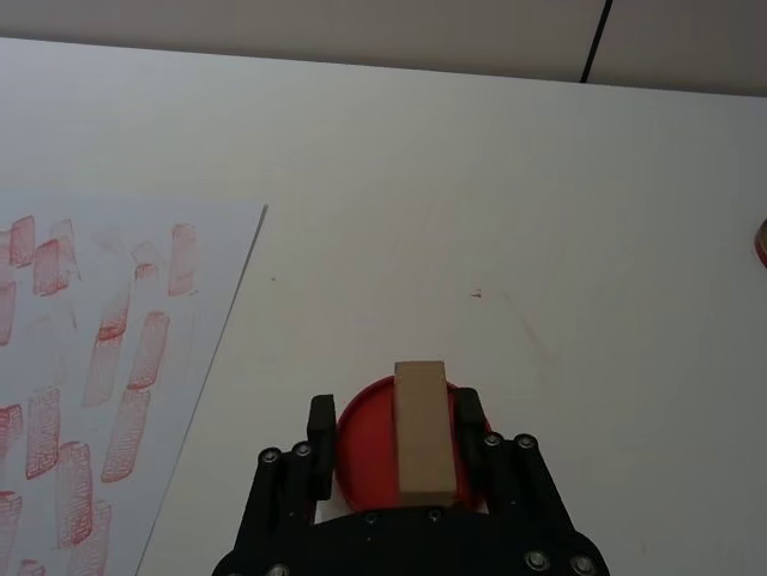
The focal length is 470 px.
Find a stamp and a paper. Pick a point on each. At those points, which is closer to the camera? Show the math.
Stamp: at (422, 433), depth ≈ 15.3 cm
Paper: at (108, 361), depth ≈ 22.1 cm
Depths: 15.3 < 22.1
Answer: stamp
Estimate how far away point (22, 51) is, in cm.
39.0
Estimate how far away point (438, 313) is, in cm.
22.9
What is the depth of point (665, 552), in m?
0.168
